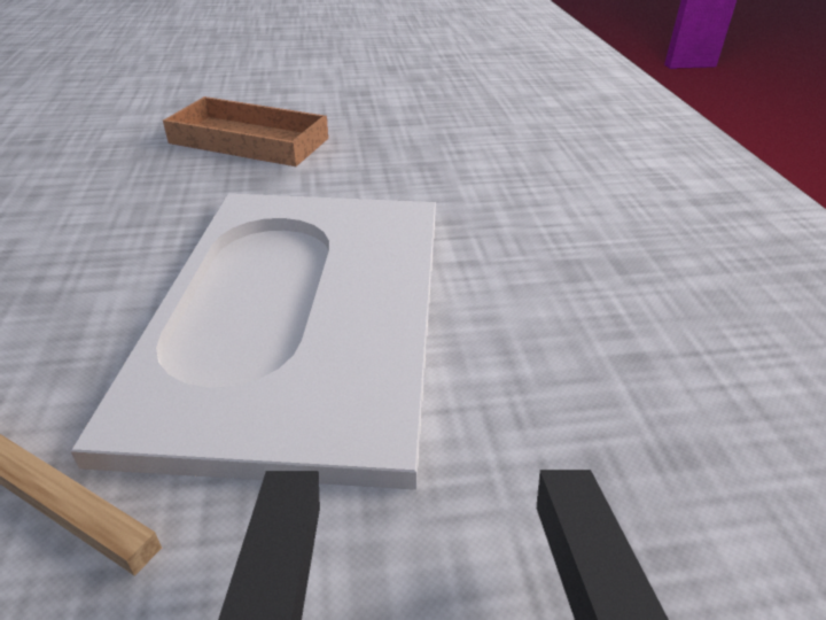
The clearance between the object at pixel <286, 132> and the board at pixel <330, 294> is 2 inches.
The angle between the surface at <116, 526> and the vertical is 90°.
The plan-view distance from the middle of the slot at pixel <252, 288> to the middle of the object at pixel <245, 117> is 6 inches.
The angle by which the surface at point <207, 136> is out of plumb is 0°.
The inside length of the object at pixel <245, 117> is 3 inches.
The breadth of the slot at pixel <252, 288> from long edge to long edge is 2 inches.
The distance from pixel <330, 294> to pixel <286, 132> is 7 inches.
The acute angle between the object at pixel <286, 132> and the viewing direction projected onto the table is 71°.
